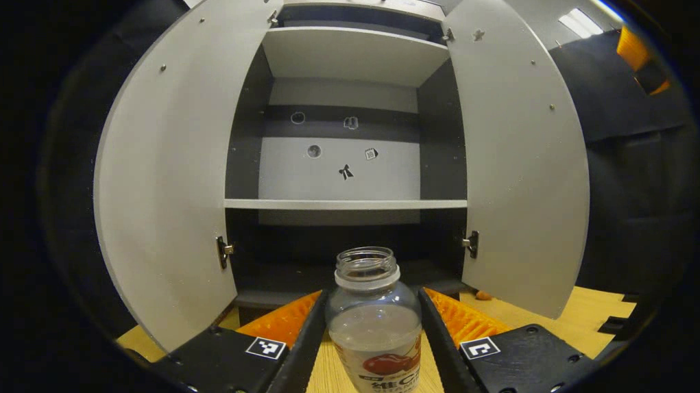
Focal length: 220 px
Input: Guess how far the spot at pixel (428, 246) is from the lens.
Output: 51.1 cm
Input: Identify the one closer to the camera: the spot at pixel (227, 64) or the spot at pixel (247, 105).
Output: the spot at pixel (227, 64)
Input: So how far away from us is the spot at pixel (240, 131) in this picture?
Output: 37.4 cm
